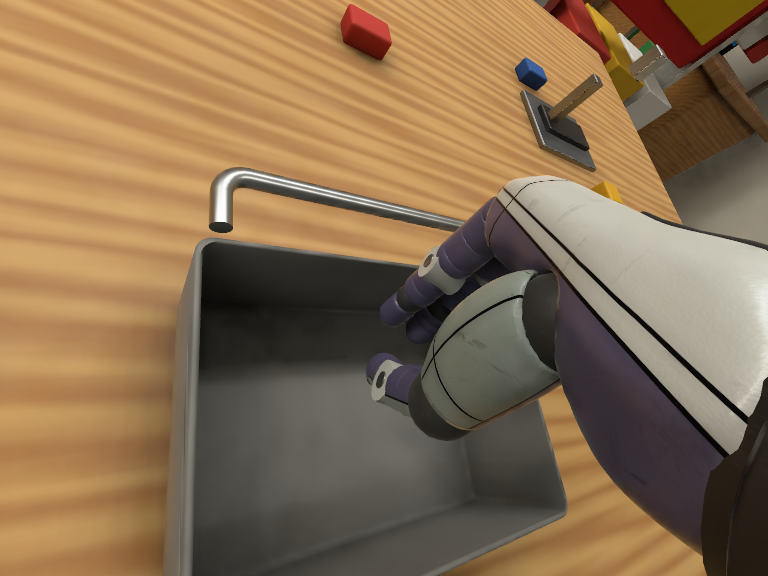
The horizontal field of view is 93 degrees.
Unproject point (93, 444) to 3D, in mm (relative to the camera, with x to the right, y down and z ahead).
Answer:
(-138, 74, 173)

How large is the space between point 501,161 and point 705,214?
109.35 inches

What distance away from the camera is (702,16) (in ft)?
4.571

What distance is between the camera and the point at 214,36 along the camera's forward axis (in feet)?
1.011

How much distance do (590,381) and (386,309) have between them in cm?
12.0

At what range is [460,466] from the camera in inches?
10.79

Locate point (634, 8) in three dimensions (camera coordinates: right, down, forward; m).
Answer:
(0.916, -1.023, 1.340)

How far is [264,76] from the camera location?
0.322 meters

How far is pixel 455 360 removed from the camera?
90mm

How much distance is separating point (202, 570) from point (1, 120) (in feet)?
0.856

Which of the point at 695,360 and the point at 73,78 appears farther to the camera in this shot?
the point at 73,78

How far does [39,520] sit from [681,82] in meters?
2.660

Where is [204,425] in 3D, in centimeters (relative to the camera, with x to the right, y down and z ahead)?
(-9.6, 7.4, 19.7)

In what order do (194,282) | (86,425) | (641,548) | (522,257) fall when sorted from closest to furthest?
1. (522,257)
2. (194,282)
3. (86,425)
4. (641,548)

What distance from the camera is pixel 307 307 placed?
0.253 meters

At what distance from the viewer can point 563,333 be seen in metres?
0.069

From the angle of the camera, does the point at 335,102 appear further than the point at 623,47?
No

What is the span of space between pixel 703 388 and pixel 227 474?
21.1 cm

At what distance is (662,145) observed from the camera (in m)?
2.106

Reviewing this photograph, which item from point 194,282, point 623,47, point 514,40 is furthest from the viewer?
point 623,47

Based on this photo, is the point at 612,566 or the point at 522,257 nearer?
the point at 522,257

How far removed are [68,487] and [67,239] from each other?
0.408ft

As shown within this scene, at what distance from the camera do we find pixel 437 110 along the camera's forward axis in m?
0.458
